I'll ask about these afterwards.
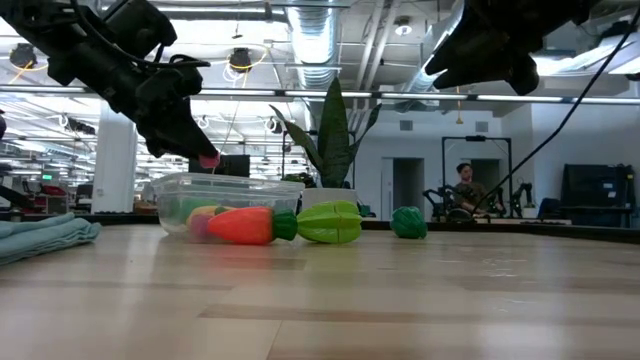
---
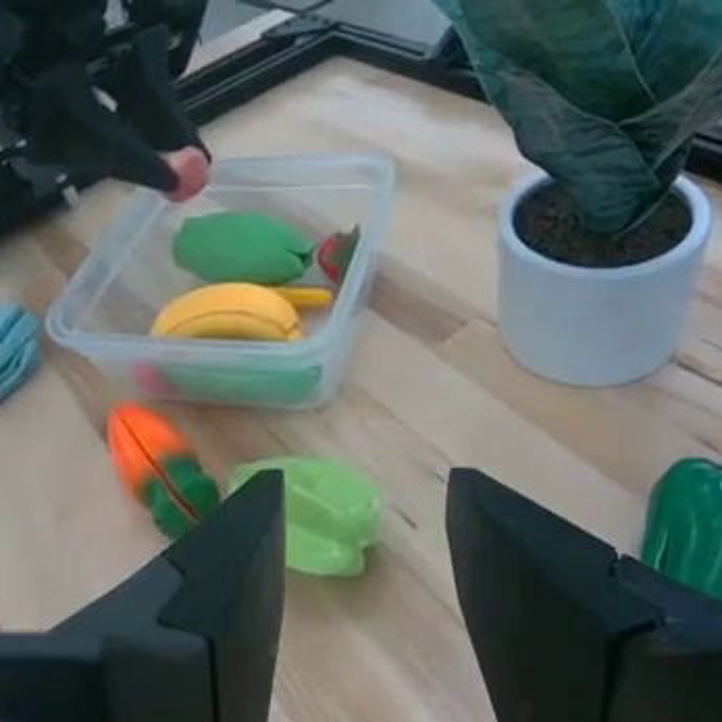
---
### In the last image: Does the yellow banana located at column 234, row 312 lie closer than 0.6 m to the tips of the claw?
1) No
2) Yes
2

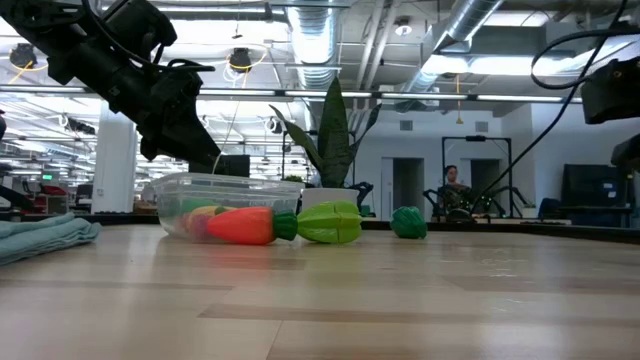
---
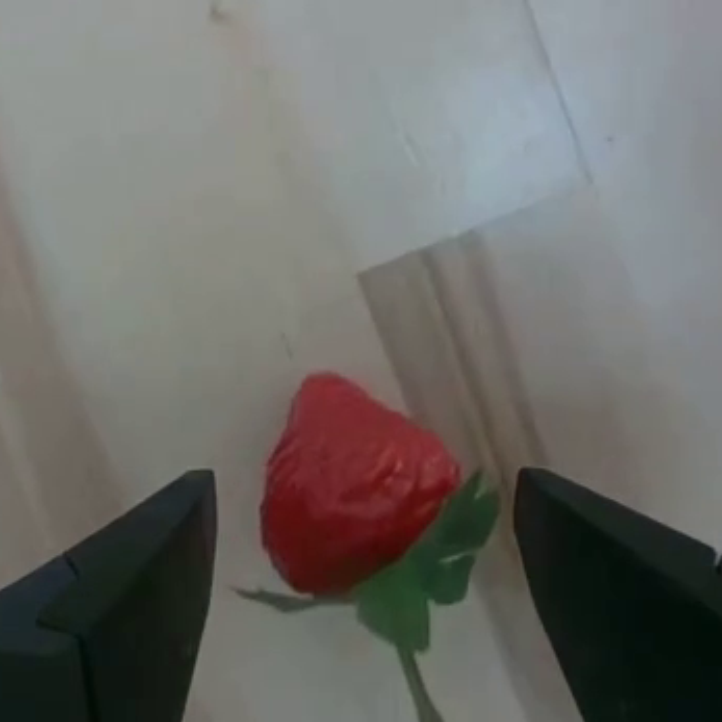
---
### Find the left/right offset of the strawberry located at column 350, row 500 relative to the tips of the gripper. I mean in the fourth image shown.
left 0.005 m

